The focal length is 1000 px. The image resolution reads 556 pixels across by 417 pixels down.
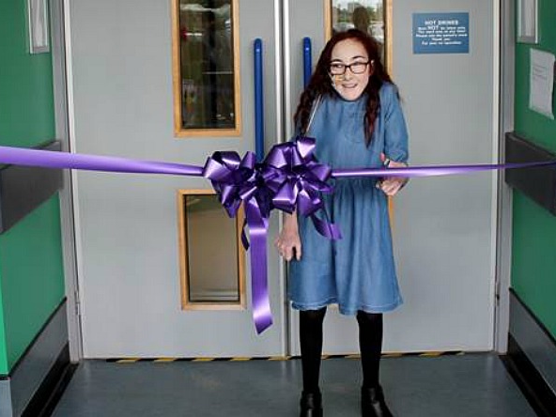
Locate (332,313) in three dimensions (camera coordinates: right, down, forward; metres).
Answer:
(0.23, 0.44, 4.17)

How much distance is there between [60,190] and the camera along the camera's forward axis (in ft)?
13.3

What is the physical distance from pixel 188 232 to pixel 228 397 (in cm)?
71

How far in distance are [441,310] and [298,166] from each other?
1346mm

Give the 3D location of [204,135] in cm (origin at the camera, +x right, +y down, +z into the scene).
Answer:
(-30, -29, 403)

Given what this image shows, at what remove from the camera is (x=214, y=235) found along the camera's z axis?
13.6ft

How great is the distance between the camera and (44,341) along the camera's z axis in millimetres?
3797

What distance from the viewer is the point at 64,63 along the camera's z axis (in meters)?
4.02

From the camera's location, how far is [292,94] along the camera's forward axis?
3998mm

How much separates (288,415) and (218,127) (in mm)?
1185

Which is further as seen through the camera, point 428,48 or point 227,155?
point 428,48

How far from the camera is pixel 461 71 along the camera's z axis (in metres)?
4.02

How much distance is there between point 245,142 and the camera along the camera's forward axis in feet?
13.3

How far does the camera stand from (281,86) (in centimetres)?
399

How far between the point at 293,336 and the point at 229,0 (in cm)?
140

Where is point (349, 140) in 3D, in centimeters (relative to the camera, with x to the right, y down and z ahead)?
(24, -23, 335)

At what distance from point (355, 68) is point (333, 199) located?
449 mm

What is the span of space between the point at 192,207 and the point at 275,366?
2.43 ft

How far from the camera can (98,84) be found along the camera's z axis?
13.2ft

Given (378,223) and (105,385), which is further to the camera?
(105,385)
